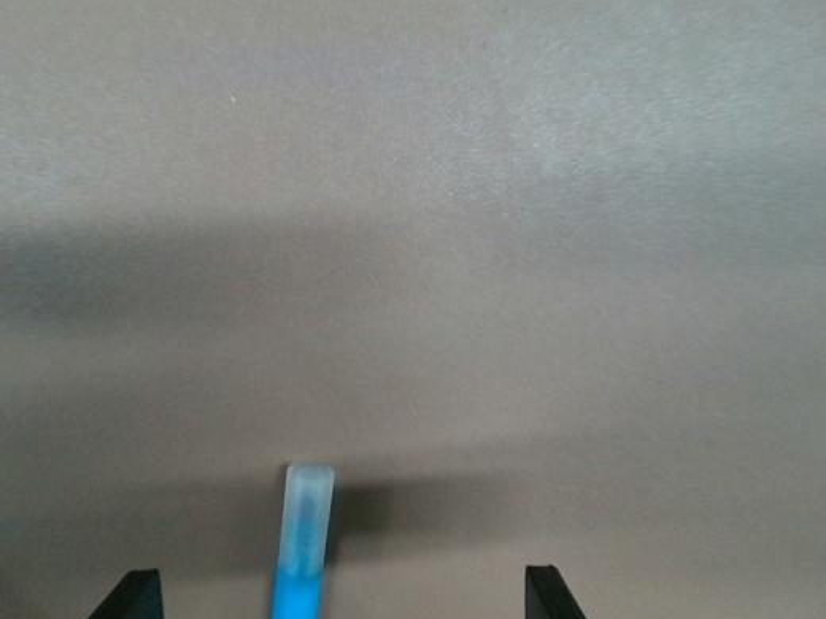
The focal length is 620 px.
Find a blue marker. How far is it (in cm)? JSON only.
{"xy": [308, 483], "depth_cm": 19.7}
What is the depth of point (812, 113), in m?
0.179
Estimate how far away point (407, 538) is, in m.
0.208
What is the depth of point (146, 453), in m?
0.197
